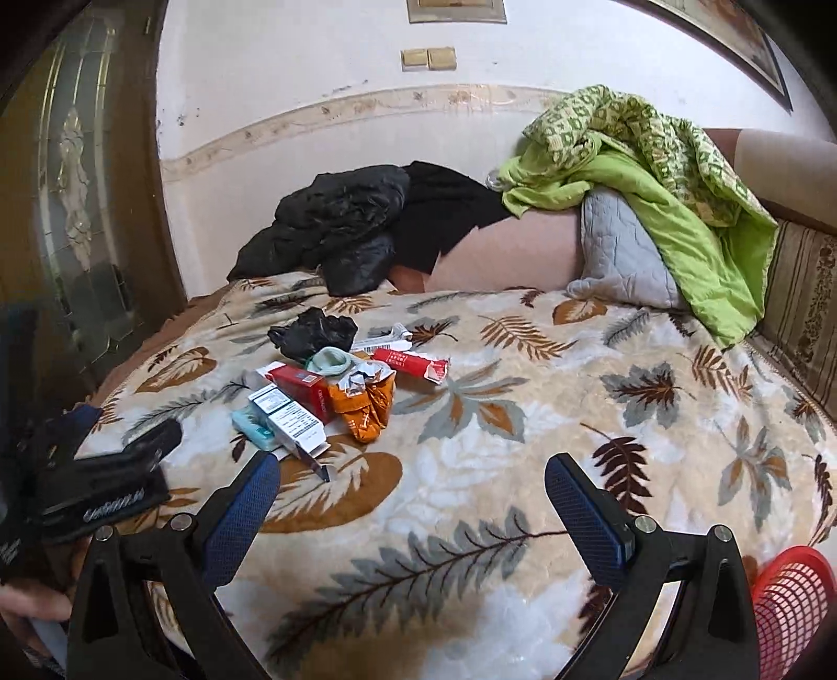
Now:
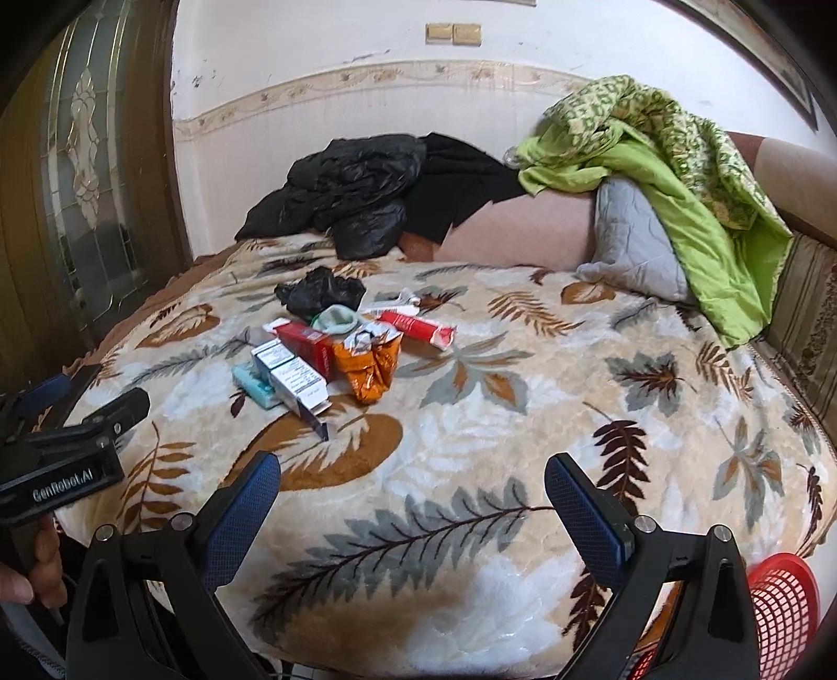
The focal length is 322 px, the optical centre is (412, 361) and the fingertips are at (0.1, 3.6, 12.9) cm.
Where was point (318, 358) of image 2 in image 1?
[315, 400]
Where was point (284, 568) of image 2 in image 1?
[294, 607]
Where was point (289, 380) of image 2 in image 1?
[287, 425]
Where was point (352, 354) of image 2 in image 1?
[347, 396]
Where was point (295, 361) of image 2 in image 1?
[292, 405]
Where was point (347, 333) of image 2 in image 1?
[341, 374]
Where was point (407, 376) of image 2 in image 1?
[403, 412]
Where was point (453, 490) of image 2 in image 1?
[455, 524]
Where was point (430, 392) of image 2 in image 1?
[427, 427]
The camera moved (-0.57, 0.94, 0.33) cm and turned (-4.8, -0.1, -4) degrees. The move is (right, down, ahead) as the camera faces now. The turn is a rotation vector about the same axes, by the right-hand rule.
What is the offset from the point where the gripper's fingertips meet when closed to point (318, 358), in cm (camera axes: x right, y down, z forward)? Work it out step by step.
Same point in image 1: (315, 400)
Lens distortion: small
With the camera's turn undone = (315, 400) rotated by (4.8, 0.1, 4) degrees = (315, 366)
Disparity in y = 366 - 358 = 8 px, too small to triangulate
Depth by eye ≈ 32.0 cm
Right of the camera ≈ -9.6 cm
Down from the camera ≈ -0.3 cm
From the fingertips = (right, down, depth) - fingertips = (-9.6, -0.3, 32.0) - (0.1, 3.6, 12.9) = (-9.7, -3.9, 19.1) cm
If I closed now, would that point be between the fingertips? no
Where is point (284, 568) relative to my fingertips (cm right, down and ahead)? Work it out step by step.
Same point in image 1: (294, 607)
Lens distortion: too large to triangulate
Depth by eye ≈ 17.3 cm
Right of the camera ≈ -8.6 cm
Down from the camera ≈ 14.0 cm
From the fingertips = (right, down, depth) - fingertips = (-8.6, 14.0, 17.3) - (0.1, 3.6, 12.9) = (-8.7, 10.4, 4.4) cm
If I closed now, would that point be between the fingertips? no
